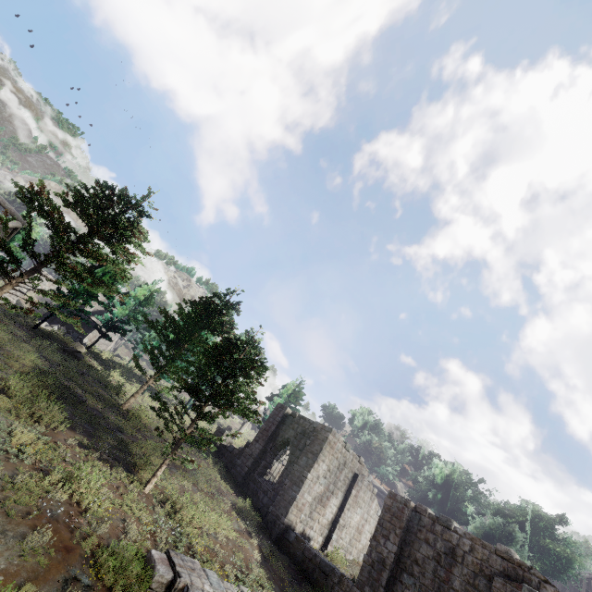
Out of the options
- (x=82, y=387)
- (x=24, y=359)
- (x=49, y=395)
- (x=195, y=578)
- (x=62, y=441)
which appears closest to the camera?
(x=195, y=578)

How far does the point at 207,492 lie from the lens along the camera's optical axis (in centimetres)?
1570

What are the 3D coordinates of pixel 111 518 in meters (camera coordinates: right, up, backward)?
(-5.55, -6.69, -8.91)

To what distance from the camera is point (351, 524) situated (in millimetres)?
21766

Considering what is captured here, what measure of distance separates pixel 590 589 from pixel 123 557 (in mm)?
79794

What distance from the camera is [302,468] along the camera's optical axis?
18781mm

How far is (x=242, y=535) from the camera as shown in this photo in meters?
14.0

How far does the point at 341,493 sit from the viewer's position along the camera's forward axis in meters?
20.9

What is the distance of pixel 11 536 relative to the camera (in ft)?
20.6

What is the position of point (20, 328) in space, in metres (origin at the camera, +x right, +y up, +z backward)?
(-21.54, -2.57, -23.17)

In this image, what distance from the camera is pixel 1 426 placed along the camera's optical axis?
9.43 m

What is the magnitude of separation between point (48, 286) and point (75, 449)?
42423 mm

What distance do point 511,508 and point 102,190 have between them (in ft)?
204

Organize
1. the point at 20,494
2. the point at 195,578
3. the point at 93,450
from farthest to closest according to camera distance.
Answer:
the point at 93,450
the point at 195,578
the point at 20,494

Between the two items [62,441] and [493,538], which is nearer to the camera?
[62,441]

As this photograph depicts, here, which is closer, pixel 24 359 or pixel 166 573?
pixel 166 573

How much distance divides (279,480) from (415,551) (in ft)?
28.9

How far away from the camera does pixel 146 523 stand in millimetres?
9945

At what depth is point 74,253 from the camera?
14539mm

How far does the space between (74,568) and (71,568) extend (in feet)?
0.27

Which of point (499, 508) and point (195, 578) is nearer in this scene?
point (195, 578)

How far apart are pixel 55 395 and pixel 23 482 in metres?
7.11

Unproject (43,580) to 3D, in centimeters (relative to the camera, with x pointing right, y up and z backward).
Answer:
(-505, -568, -591)
